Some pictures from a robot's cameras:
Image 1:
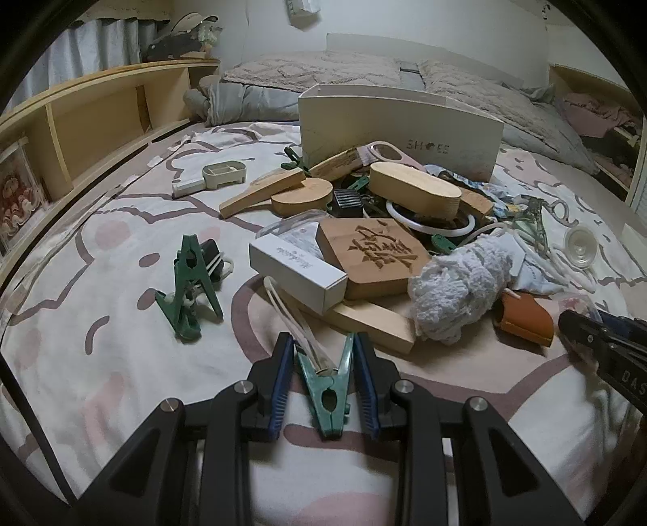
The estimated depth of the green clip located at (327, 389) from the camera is 103 millimeters.
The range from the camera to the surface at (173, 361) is 114 millimeters.
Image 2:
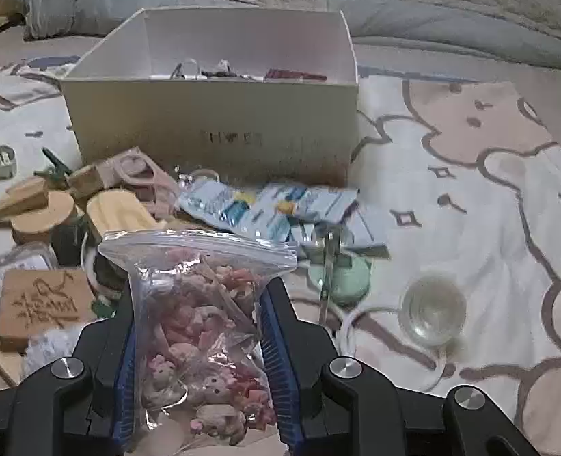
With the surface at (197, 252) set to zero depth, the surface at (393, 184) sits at 325 millimeters.
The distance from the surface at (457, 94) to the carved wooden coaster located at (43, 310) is 635 millimeters.
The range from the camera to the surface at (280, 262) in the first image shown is 138 millimeters.
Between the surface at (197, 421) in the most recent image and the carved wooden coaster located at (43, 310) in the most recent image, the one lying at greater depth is the carved wooden coaster located at (43, 310) in the most recent image.
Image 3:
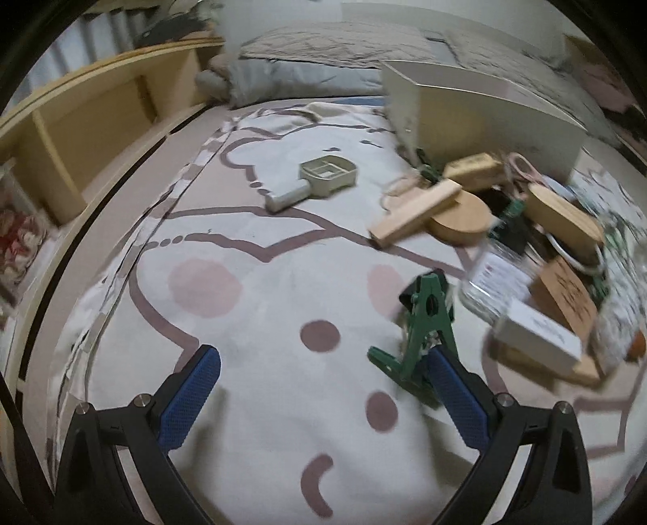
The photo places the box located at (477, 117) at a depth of 203 millimeters.
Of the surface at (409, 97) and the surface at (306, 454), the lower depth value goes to the surface at (306, 454).
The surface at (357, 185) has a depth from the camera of 257 millimeters.
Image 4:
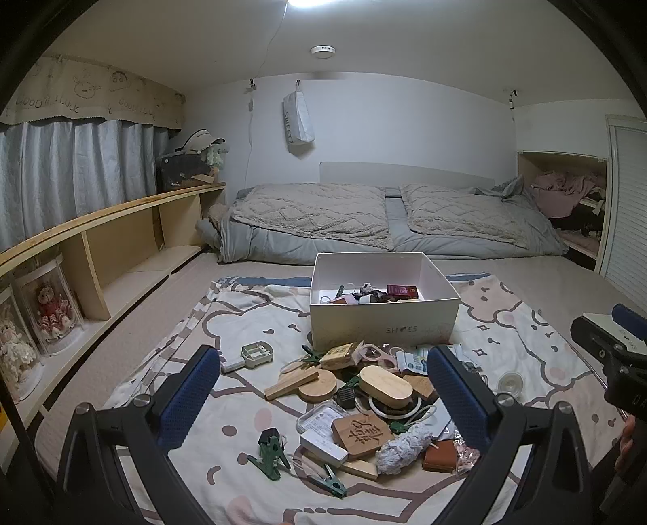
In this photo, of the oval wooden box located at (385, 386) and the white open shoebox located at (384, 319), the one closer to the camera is the oval wooden box.
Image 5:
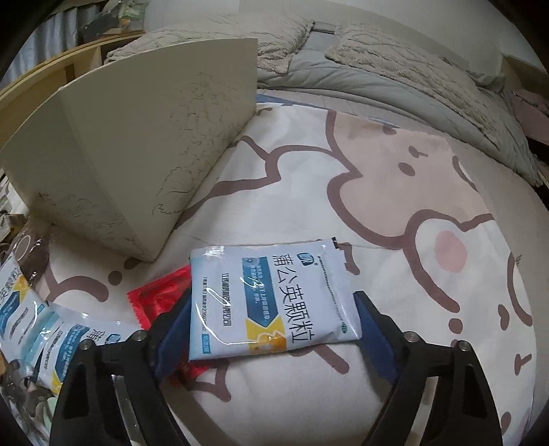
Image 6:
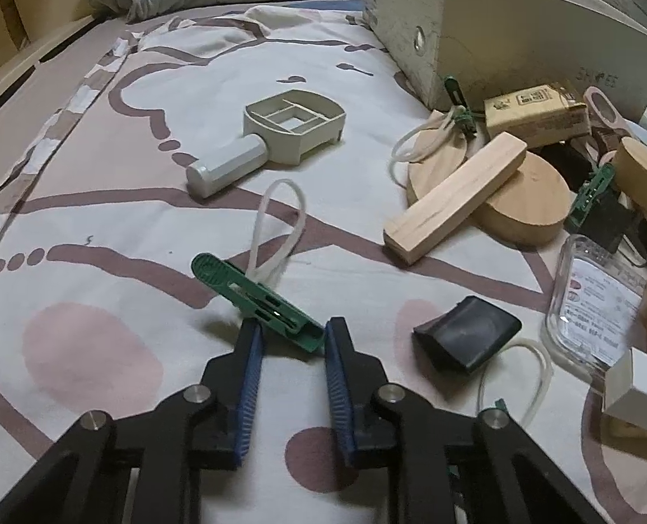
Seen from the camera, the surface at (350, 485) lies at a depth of 90 millimeters.
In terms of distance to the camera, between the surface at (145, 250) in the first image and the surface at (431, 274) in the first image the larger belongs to the surface at (145, 250) in the first image.
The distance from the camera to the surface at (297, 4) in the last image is 397 millimeters.
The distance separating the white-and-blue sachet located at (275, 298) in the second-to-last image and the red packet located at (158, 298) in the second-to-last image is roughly 67 millimeters.
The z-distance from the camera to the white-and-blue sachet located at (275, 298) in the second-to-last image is 98 millimeters.
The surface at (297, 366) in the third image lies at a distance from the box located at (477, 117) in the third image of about 315 millimeters.
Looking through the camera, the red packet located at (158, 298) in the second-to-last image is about 104 millimeters away.
